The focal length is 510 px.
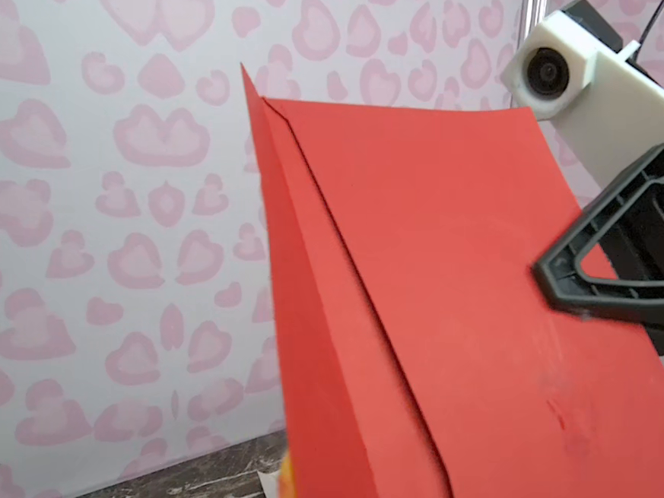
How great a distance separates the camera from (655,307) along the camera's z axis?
0.151 meters

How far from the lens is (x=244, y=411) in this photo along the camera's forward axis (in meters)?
0.713

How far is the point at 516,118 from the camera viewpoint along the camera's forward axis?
0.184 meters

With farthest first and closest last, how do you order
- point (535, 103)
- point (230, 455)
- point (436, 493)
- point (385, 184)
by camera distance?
point (230, 455)
point (535, 103)
point (385, 184)
point (436, 493)

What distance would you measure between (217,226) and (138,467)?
294 mm

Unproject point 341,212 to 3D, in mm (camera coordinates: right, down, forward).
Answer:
(3, -8, 130)

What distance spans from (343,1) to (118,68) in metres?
0.292

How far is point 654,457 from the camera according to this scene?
12.8 cm

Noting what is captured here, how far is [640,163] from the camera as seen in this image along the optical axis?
172mm

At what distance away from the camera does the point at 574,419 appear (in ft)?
0.401

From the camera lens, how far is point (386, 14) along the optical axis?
72.2cm

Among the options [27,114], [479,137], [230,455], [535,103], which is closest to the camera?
[479,137]

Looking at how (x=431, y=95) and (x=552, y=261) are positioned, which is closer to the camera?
(x=552, y=261)

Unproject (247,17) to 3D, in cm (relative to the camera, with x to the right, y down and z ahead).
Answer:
(-9.2, -25.1, 62.9)

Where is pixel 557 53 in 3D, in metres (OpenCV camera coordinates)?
(0.094, -0.075, 0.203)

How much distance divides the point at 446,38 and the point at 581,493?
77.0 centimetres

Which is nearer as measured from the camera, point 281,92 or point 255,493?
point 255,493

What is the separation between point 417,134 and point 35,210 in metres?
0.503

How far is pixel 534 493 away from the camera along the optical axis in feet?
0.344

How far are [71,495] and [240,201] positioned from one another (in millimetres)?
367

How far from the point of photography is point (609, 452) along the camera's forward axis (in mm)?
123

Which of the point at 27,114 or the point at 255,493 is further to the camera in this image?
the point at 255,493

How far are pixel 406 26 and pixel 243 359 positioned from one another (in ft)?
1.624
